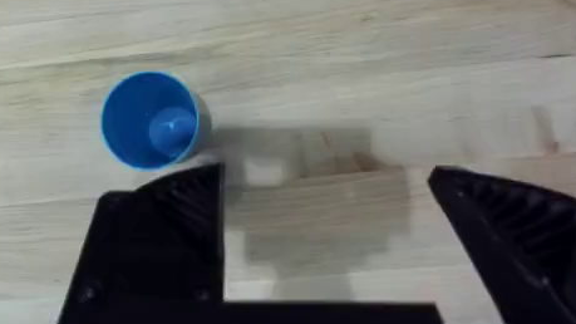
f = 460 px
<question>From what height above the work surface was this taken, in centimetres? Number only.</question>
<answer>44.3</answer>
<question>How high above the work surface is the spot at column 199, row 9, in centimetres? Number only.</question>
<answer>0.0</answer>
